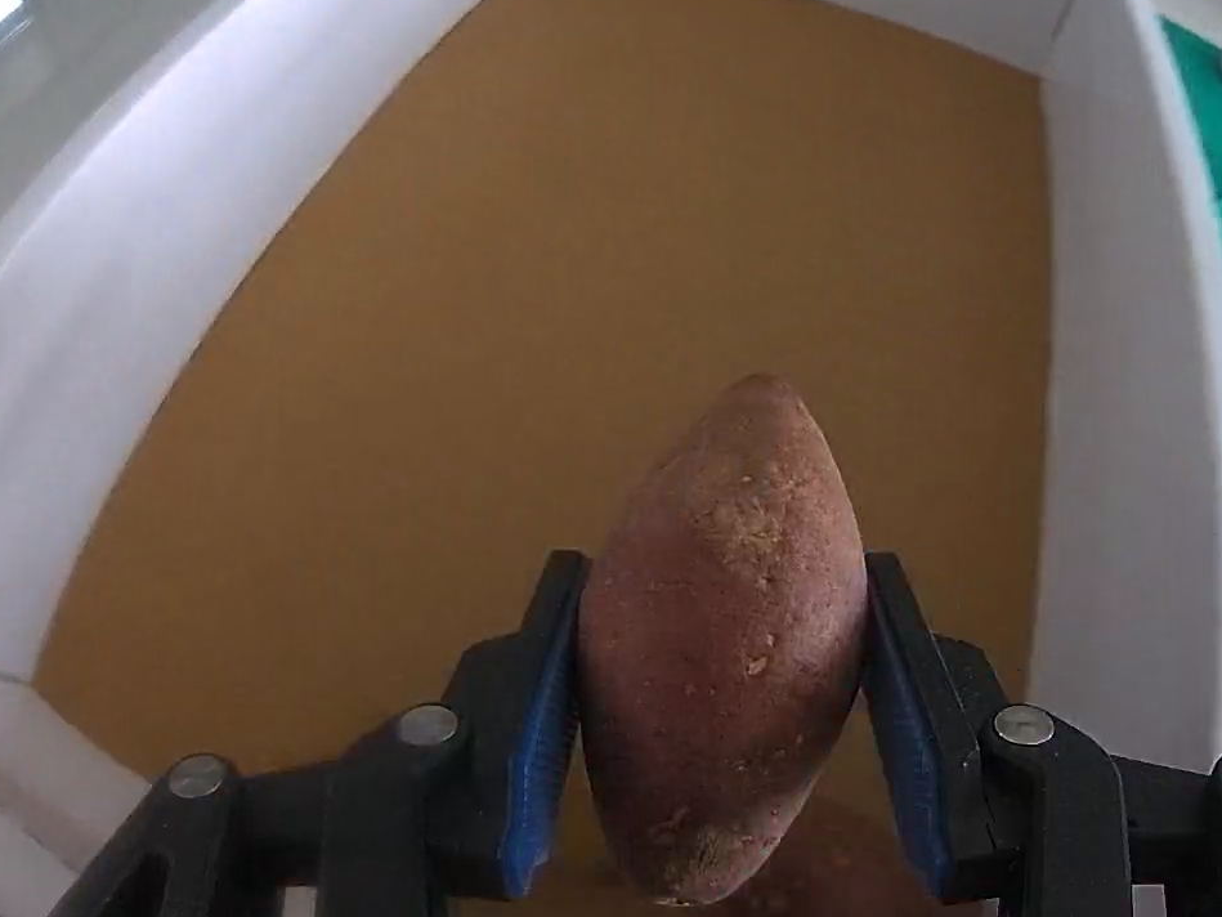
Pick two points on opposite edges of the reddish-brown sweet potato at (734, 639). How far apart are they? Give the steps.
Actual span ~ 3.7 cm
Edge pixels: (580, 629), (862, 649)
Apparent span = sqrt((862 - 580)**2 + (649 - 629)**2) = 283 px
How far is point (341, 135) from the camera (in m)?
0.279
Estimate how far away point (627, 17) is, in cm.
35.6
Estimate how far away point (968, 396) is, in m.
0.269
